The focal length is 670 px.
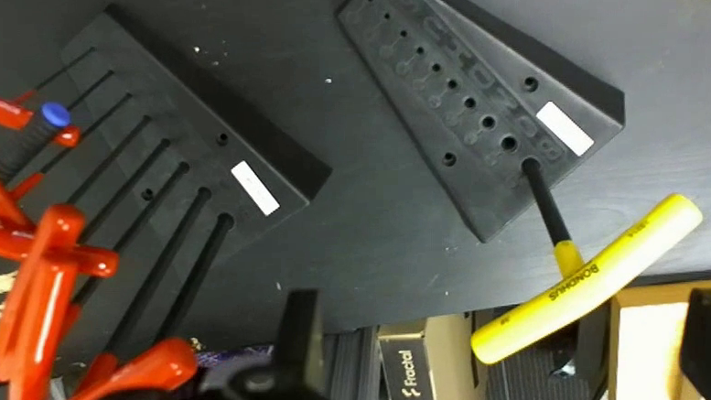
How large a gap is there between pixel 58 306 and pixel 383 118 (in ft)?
0.986

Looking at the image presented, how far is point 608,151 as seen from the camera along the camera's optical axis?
0.514 m

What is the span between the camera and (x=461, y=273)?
0.571 metres

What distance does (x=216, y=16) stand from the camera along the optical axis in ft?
1.600

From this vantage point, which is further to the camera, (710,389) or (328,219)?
(328,219)

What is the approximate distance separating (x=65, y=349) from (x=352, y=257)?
28.4 centimetres

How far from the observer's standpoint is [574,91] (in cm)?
45.1

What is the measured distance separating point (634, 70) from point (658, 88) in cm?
2.4

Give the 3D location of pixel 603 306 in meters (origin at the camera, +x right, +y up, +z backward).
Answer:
(0.228, -0.098, -0.608)

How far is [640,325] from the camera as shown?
0.568 metres

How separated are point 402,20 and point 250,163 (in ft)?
0.474

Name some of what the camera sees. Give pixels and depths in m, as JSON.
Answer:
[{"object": "black panel", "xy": [465, 131], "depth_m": 0.475}]

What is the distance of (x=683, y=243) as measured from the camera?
54.9 cm

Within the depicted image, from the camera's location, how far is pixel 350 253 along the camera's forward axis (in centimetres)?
56.8

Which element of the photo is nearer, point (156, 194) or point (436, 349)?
point (156, 194)

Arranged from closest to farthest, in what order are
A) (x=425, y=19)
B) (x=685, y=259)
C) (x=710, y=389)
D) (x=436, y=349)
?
(x=710, y=389) < (x=425, y=19) < (x=685, y=259) < (x=436, y=349)

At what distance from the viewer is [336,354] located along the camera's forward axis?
64.5 cm

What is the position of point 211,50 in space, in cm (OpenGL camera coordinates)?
(-10.4, 10.8, -49.8)
